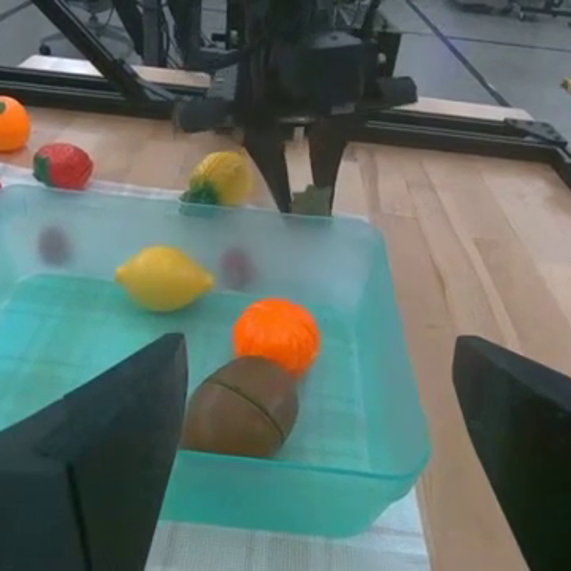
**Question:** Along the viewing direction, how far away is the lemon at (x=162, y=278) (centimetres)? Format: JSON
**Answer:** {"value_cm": 32.8}

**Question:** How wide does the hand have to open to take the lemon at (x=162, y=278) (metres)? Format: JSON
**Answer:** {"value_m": 0.045}

